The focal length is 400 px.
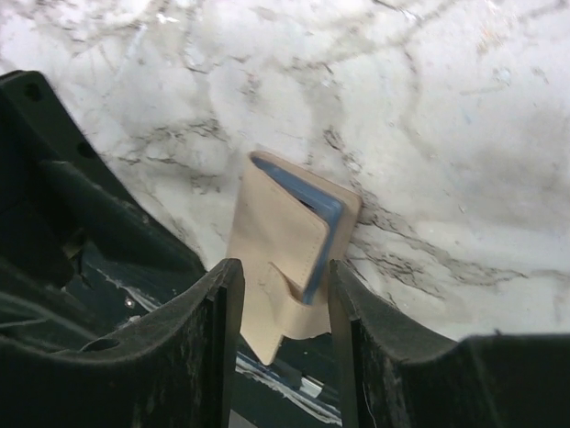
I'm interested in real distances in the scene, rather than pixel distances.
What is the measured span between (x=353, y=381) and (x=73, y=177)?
0.164 m

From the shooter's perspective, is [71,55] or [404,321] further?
[71,55]

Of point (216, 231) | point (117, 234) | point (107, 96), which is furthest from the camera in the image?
point (107, 96)

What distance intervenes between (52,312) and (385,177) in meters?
0.159

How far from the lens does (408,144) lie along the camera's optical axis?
191mm

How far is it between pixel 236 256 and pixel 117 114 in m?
0.169

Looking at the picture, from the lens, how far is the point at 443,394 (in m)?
0.039

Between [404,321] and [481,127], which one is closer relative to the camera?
[404,321]

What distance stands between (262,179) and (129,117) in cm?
15.5

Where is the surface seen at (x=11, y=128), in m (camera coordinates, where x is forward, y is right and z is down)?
(0.186, -0.126, -0.040)

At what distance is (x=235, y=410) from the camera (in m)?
0.341

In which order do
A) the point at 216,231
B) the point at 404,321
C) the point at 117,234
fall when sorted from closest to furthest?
the point at 404,321, the point at 117,234, the point at 216,231

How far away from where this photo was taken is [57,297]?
6.11 inches

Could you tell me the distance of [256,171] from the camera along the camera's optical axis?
22.7cm

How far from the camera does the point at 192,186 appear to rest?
29.5 cm

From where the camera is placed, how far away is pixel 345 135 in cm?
21.0

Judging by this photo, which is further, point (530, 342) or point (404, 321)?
point (404, 321)

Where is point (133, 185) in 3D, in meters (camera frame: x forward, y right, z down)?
(0.340, -0.128, -0.024)

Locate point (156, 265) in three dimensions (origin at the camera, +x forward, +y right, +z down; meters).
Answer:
(0.202, -0.065, 0.026)

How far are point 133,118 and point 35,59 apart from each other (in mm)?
148

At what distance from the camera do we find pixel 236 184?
0.267 meters

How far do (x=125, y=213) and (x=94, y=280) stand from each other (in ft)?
0.922

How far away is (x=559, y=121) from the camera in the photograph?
0.153 meters
